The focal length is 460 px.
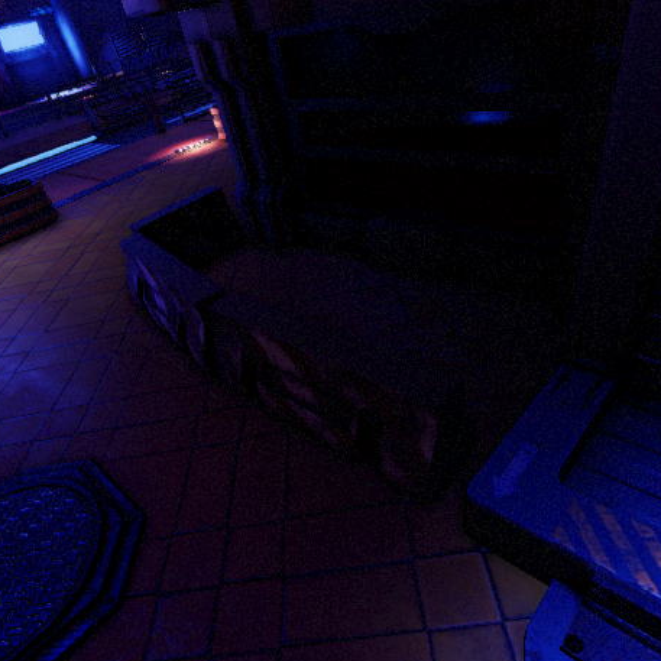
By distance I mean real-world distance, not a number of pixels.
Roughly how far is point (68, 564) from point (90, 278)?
18.1 feet

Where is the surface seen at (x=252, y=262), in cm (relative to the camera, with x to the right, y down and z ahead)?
(-116, -96, 704)

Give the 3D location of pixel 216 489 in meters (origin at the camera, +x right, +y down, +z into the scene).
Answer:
(-0.94, 1.32, 3.67)

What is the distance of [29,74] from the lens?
132ft

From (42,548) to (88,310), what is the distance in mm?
4113

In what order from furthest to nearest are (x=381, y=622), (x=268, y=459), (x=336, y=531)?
(x=268, y=459) → (x=336, y=531) → (x=381, y=622)

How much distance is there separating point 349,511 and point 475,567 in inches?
37.0

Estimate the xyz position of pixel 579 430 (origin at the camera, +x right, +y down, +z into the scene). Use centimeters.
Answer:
(164, 67, 300)

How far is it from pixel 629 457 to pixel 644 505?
369 millimetres

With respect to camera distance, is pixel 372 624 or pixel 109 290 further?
pixel 109 290

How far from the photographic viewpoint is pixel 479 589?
8.79 ft

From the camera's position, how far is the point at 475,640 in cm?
246

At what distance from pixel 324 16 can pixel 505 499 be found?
16.6 ft

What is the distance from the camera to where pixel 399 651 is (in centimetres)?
247

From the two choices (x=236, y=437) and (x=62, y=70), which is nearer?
(x=236, y=437)

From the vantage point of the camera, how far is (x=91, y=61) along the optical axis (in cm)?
4124

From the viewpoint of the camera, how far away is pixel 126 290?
7.08 m

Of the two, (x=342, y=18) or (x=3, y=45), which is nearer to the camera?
(x=342, y=18)

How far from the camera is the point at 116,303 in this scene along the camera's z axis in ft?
22.3

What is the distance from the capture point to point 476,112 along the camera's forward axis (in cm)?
478

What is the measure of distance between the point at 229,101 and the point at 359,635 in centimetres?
641

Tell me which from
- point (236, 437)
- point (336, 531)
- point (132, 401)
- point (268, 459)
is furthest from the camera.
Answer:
point (132, 401)

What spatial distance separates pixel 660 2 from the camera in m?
2.26
